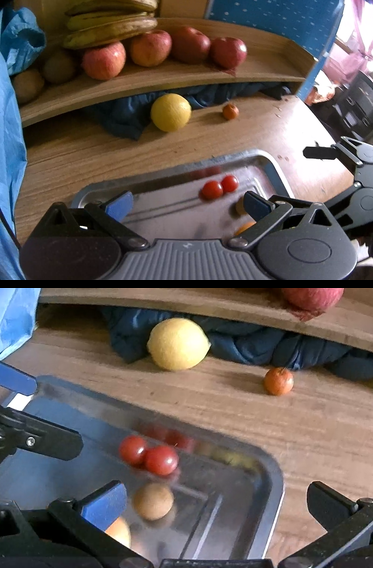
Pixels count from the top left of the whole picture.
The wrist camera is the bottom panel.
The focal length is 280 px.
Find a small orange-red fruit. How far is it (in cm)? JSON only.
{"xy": [279, 381], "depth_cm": 27.2}
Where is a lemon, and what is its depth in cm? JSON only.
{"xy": [177, 343], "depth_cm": 27.1}
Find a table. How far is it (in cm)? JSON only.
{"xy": [343, 428], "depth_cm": 25.8}
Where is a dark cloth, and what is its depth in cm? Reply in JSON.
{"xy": [288, 349], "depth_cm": 29.6}
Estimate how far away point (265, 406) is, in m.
0.275
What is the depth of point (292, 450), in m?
0.243
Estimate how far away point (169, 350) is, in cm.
27.3
